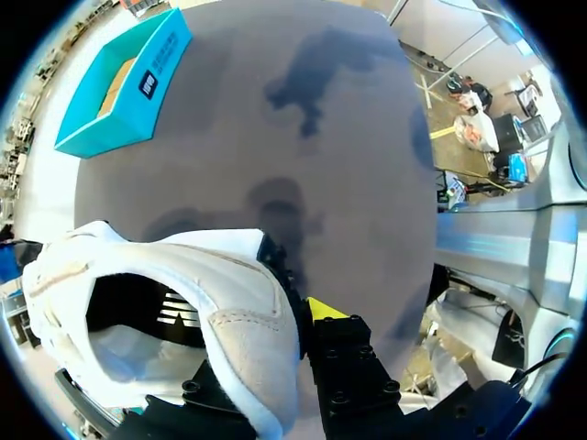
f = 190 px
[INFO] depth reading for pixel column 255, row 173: 328 millimeters
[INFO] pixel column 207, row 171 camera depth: 321 millimeters
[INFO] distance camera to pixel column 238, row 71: 318 millimeters
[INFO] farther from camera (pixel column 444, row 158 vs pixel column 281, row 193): Pixel column 444, row 158
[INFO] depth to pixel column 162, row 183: 314 millimeters
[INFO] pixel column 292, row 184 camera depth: 334 millimeters
